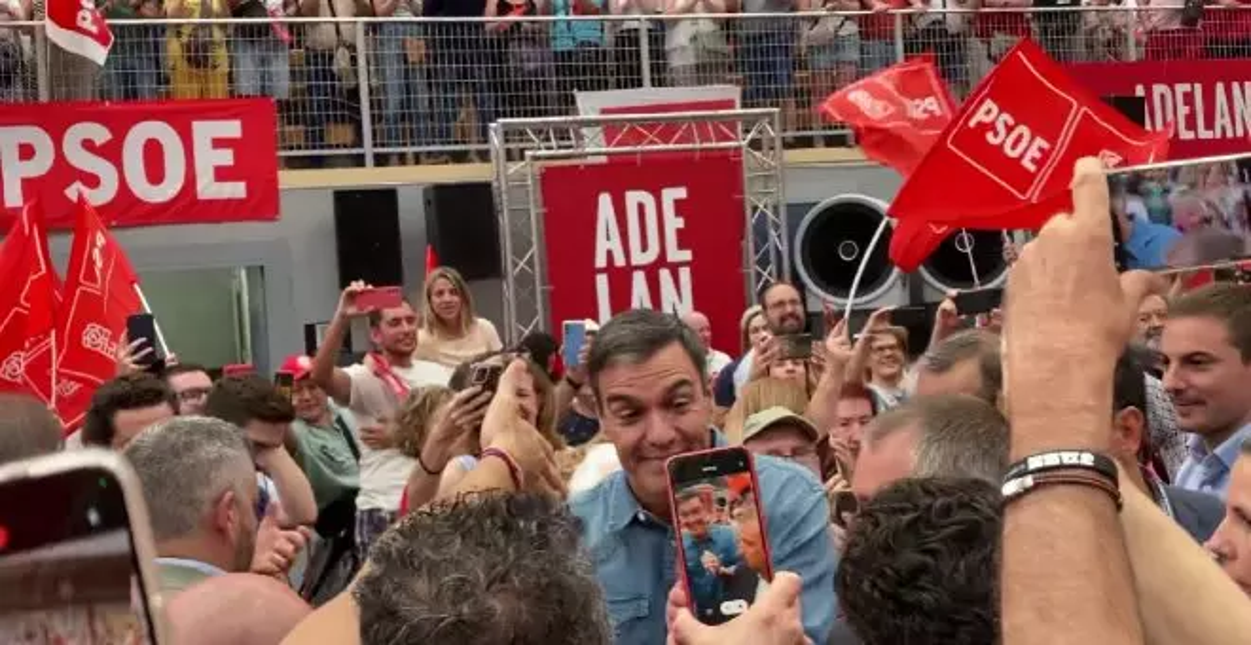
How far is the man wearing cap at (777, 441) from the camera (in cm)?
586.1
